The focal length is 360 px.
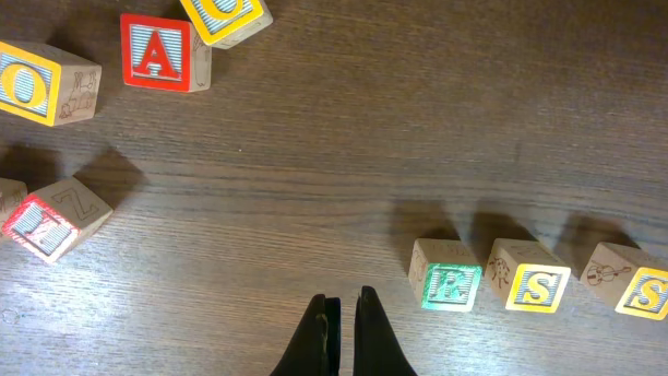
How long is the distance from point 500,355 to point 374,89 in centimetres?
20.6

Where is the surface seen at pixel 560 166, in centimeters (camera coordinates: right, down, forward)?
(13.3, -1.2, 20.5)

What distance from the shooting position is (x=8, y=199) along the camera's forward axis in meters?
0.193

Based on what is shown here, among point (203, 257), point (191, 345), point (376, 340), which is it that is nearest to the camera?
point (376, 340)

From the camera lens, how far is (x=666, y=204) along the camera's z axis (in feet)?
0.701

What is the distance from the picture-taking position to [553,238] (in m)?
0.220

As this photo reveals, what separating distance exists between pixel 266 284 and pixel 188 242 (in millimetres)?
56

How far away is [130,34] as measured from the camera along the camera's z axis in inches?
6.02

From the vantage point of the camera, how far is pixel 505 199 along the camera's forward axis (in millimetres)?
211

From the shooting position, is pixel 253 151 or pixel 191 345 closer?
pixel 253 151

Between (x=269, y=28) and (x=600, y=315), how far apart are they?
0.280m

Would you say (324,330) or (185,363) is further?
(185,363)

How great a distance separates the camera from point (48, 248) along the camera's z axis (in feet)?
0.608

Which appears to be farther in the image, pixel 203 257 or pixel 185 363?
pixel 185 363

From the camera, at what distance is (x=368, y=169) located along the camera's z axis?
20.5cm

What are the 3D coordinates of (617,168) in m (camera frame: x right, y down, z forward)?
(0.167, -0.011, 0.206)

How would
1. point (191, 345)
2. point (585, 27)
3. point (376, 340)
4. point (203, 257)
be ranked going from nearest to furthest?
point (376, 340) < point (585, 27) < point (203, 257) < point (191, 345)

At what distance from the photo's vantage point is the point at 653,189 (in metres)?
0.210

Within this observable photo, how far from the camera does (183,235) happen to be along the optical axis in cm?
21.7

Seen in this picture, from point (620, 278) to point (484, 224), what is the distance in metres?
0.079

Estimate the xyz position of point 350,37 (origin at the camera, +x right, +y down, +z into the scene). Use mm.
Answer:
(9, -78, 183)

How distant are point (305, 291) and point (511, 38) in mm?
189

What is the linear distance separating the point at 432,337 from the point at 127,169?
223mm
